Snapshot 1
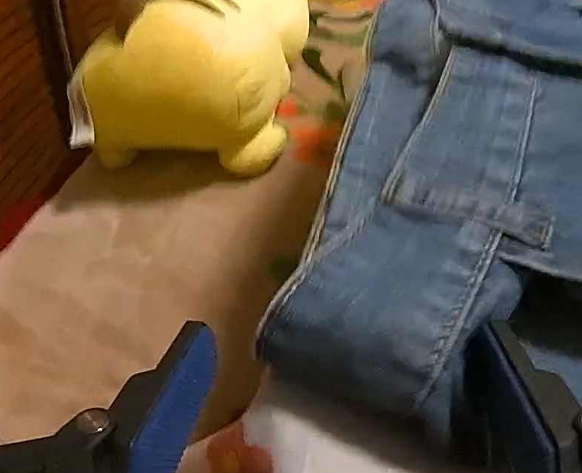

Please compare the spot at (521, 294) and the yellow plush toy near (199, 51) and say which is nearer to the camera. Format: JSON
{"estimate": "spot at (521, 294)"}

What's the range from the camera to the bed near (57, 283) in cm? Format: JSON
{"estimate_cm": 39.8}

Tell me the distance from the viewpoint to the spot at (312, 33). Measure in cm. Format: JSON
{"estimate_cm": 74.6}

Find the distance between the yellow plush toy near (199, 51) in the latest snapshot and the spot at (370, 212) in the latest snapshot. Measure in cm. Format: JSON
{"estimate_cm": 30.4}

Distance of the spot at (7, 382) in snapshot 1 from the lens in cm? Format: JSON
{"estimate_cm": 32.2}

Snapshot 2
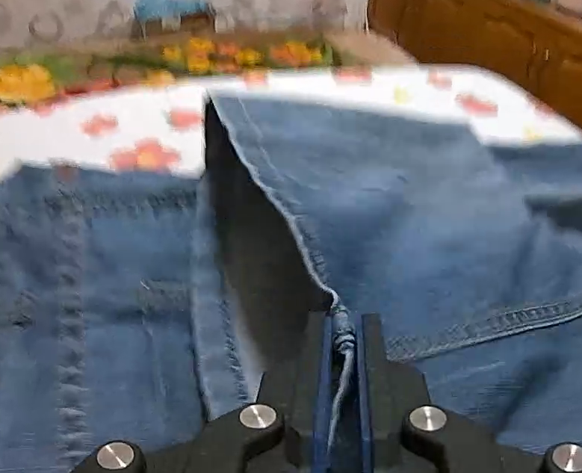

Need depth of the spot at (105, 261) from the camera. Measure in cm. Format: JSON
{"estimate_cm": 19.9}

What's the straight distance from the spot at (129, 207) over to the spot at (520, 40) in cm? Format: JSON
{"estimate_cm": 163.0}

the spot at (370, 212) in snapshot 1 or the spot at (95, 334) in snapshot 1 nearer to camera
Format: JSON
{"estimate": "spot at (370, 212) in snapshot 1"}

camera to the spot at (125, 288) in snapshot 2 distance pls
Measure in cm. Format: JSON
{"estimate_cm": 19.4}

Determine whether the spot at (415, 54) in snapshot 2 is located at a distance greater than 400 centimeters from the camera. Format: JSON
{"estimate": false}

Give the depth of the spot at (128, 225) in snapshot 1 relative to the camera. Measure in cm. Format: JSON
{"estimate_cm": 44.9}

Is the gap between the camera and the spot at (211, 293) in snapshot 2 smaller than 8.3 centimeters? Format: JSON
{"estimate": false}

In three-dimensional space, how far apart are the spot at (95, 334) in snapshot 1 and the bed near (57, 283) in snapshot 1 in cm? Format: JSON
{"estimate_cm": 7.4}

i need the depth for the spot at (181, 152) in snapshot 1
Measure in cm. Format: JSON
{"estimate_cm": 51.6}

